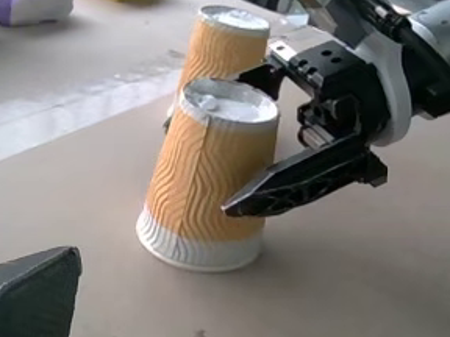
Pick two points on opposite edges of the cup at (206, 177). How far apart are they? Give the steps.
Real span: about 9.6 cm
Endpoints: (194, 268), (220, 81)
Span in pixels = sqrt((220 - 194)^2 + (268 - 81)^2) = 189 px
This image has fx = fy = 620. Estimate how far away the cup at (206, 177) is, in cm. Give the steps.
Distance from the camera = focal length * real span / span in pixels = 620 * 9.6 / 189 = 31.5 cm
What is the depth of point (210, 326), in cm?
28.6
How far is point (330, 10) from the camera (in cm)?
29.6
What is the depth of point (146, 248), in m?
0.325
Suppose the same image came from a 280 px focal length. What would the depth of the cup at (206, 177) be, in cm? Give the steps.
Distance from the camera = focal length * real span / span in pixels = 280 * 9.6 / 189 = 14.2 cm
